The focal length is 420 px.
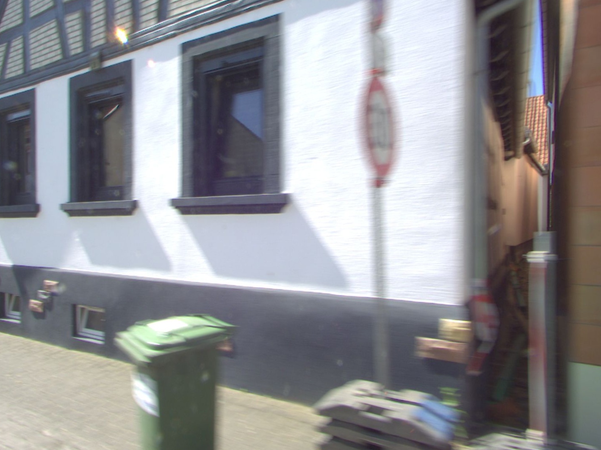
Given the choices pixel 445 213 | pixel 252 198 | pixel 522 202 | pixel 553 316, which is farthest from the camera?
pixel 522 202

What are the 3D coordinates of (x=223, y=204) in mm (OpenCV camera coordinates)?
(-682, -176, 3607)

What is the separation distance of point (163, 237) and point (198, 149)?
0.94 meters

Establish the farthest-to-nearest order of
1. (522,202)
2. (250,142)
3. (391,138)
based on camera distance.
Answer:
1. (522,202)
2. (250,142)
3. (391,138)

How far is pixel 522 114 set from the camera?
7324 mm

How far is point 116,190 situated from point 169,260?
1.23m

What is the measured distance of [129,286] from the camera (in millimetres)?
4229

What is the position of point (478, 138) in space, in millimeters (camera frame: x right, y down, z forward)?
(1306, -617, 3192)

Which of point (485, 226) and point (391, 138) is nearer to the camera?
point (391, 138)

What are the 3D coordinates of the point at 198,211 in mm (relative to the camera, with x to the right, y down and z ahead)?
(-953, -124, 3828)

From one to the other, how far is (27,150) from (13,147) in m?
0.22

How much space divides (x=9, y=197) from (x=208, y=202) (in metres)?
3.77

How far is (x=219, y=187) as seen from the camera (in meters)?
3.89

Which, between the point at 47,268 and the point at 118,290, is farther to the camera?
the point at 47,268

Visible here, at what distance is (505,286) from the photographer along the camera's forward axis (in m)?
5.61

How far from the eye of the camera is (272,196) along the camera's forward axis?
3362 millimetres

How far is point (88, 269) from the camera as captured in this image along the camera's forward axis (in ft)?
15.2

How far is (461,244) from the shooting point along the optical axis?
284 centimetres

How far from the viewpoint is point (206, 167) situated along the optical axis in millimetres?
3905

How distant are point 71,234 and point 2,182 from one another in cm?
177

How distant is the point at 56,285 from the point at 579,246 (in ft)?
17.2

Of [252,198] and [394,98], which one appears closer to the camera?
[394,98]

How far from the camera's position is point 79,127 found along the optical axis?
15.4 feet
